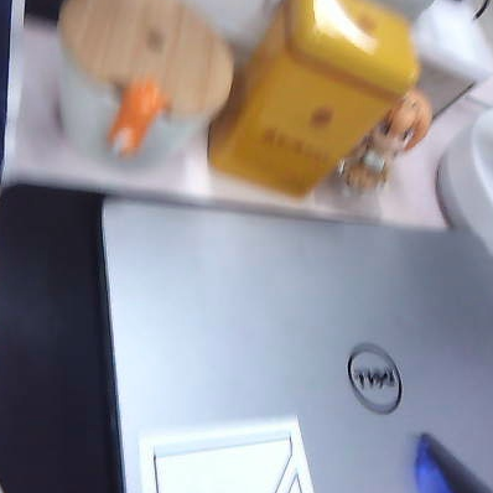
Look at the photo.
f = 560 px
Question: From the jaws, how far left or right is the yellow tin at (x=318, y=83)? Answer in a sentence.
Answer: Centering the tool tip on the yellow tin calls for a sideways translation of 5.6cm right.

Question: How far in front of the end effector tip, along its axis, is the closed laptop? Answer in a sentence.
Answer: Projected onto the approach axis, the distance from the fingertips to the closed laptop comes to 19.5cm.

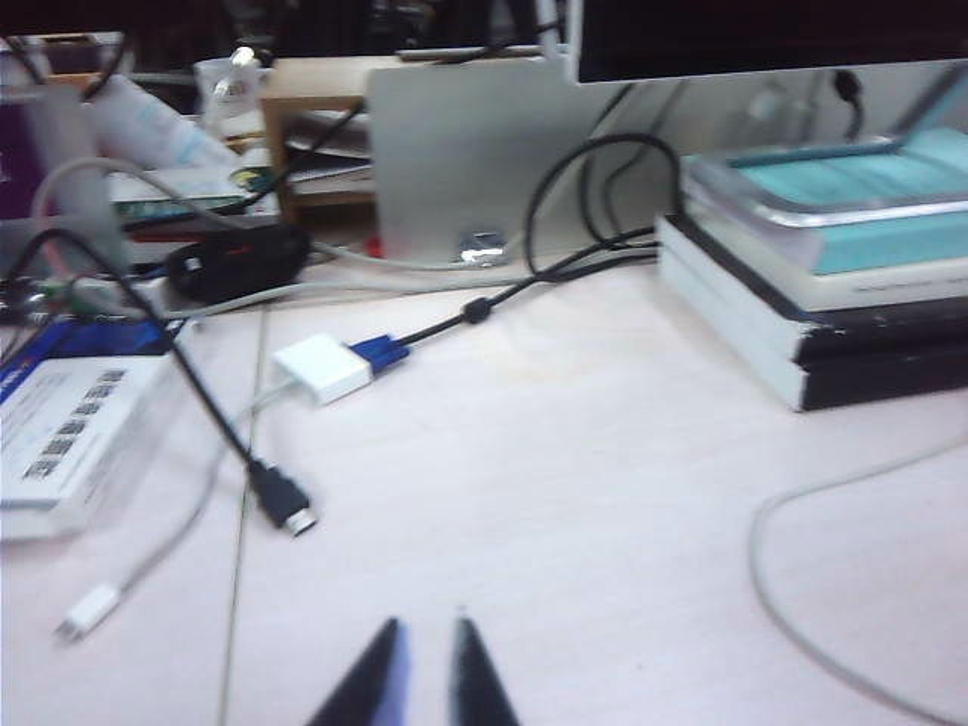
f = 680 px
Question: From the jaws, how far left or right is the black plug at (x=286, y=505)? Answer in a sentence.
Answer: Centering the tool tip on the black plug at (x=286, y=505) calls for a sideways translation of 9.7cm left.

Question: How far in front of the end effector tip, along its axis, is the blue plug at (x=380, y=354)? Answer in a sentence.
Answer: Projected onto the approach axis, the distance from the fingertips to the blue plug at (x=380, y=354) comes to 33.8cm.

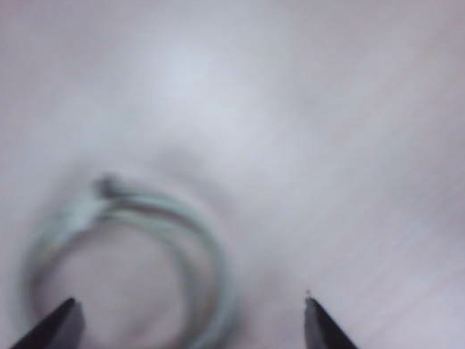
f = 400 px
Question: From the jaws, how far left or right is the blurred coil at (x=130, y=271)? Answer in a sentence.
Answer: Centering the tool tip on the blurred coil at (x=130, y=271) calls for a sideways translation of 2.7cm left.

Question: How far in front of the end effector tip, along its axis, is the blurred coil at (x=130, y=271)? Answer in a sentence.
Answer: Projected onto the approach axis, the distance from the fingertips to the blurred coil at (x=130, y=271) comes to 4.0cm.

